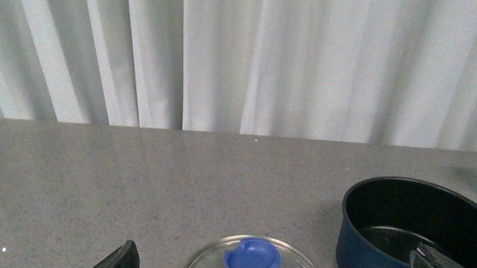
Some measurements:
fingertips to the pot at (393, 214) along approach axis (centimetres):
30.7
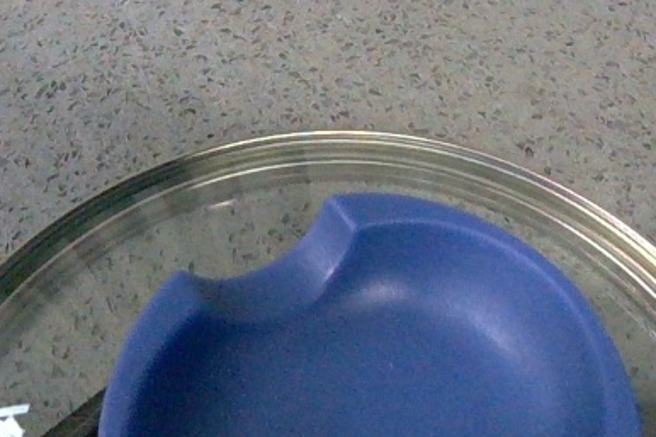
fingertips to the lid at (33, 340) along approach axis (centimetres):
2.8
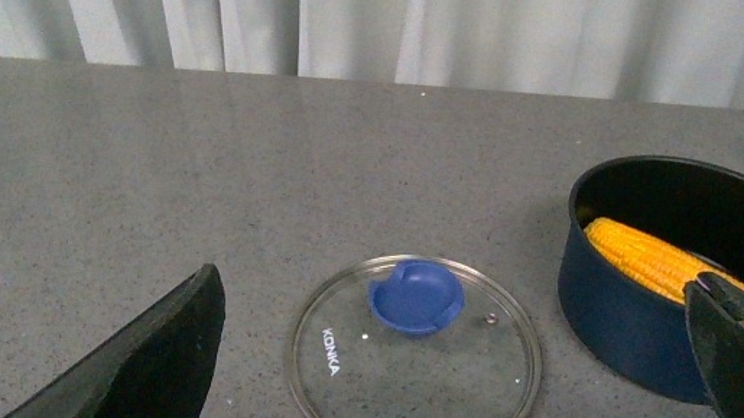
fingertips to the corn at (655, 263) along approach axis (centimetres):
21.7
